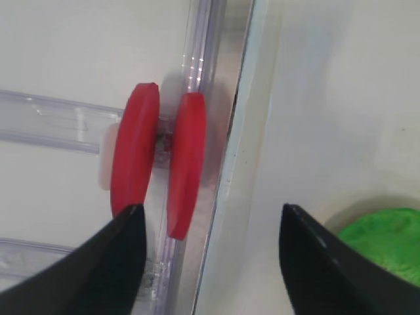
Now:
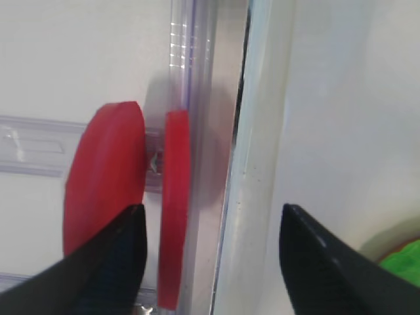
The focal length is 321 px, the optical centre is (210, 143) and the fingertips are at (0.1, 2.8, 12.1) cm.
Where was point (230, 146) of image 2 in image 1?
[226, 135]
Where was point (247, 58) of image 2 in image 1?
[244, 65]
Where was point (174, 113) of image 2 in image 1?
[192, 95]
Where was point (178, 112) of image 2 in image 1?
[195, 95]
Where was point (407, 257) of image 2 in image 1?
[359, 227]
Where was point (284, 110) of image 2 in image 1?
[269, 108]
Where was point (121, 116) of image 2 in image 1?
[150, 96]
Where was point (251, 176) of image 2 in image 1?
[240, 158]
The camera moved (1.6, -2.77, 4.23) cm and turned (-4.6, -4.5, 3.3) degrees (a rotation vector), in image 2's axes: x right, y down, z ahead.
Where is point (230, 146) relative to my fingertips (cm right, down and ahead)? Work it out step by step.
Same point in image 1: (226, 135)
Lens distortion: small
With the camera's turn undone = (226, 135) rotated by (4.6, 4.5, -3.3) degrees = (250, 107)
Parallax in y = 107 − 146 = -39 px
Pixels from centre = 107 − 143 = -36 px
Depth = (focal length × move down − pixels from centre × move ahead) ÷ parallax = (321 × (-2.77) − (-36) × 4.23) ÷ (-39) = (-889.17 − (-152.28)) ÷ (-39) = -736.89 ÷ (-39) = 18.9 cm
Right of the camera = (x − centre x) × depth ÷ focal length = (230 − 210) × 18.9 ÷ 321 = 1.2 cm
Down from the camera = (y − centre y) × depth ÷ focal length = (146 − 143) × 18.9 ÷ 321 = 0.2 cm
From the fingertips = (right, down, depth) − fingertips = (1.2, 0.2, 18.9) − (0.1, 2.8, 12.1) = (1.1, -2.6, 6.8) cm
Between the fingers? no
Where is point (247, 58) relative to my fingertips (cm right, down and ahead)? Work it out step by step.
Same point in image 1: (244, 65)
Lens distortion: small
With the camera's turn undone = (244, 65) rotated by (4.6, 4.5, -3.3) degrees = (265, 33)
Parallax in y = 33 − 58 = -25 px
Pixels from centre = 33 − 143 = -110 px
Depth = (focal length × move down − pixels from centre × move ahead) ÷ parallax = (321 × (-2.77) − (-110) × 4.23) ÷ (-25) = (-889.17 − (-465.3)) ÷ (-25) = -423.87 ÷ (-25) = 17.0 cm
Right of the camera = (x − centre x) × depth ÷ focal length = (247 − 210) × 17.0 ÷ 321 = 2.0 cm
Down from the camera = (y − centre y) × depth ÷ focal length = (58 − 143) × 17.0 ÷ 321 = -4.5 cm
From the fingertips = (right, down, depth) − fingertips = (2.0, -4.5, 17.0) − (0.1, 2.8, 12.1) = (1.9, -7.3, 4.9) cm
Between the fingers? no
